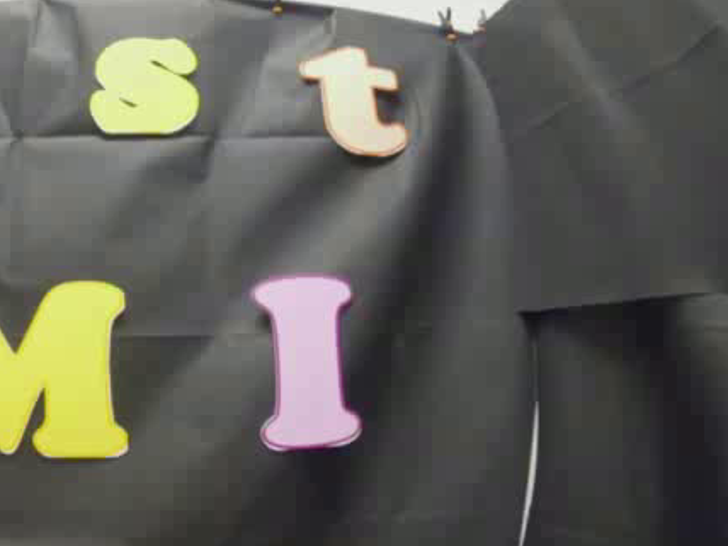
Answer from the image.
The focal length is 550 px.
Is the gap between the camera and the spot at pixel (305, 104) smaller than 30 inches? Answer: no
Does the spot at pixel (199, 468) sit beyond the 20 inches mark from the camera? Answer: yes
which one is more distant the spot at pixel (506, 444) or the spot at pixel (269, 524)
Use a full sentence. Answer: Between the spot at pixel (506, 444) and the spot at pixel (269, 524), the object deeper in the scene is the spot at pixel (506, 444).
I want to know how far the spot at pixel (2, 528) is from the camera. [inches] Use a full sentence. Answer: In this image, the depth of the spot at pixel (2, 528) is roughly 23.3 inches.
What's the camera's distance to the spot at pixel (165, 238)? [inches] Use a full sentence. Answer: From the viewpoint of this photo, the spot at pixel (165, 238) is 33.7 inches away.
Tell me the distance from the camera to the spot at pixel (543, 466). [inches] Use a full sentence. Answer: From the lens, the spot at pixel (543, 466) is about 35.4 inches away.
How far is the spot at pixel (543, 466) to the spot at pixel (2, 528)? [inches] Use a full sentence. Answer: From the spot at pixel (543, 466) to the spot at pixel (2, 528) it is 36.2 inches.
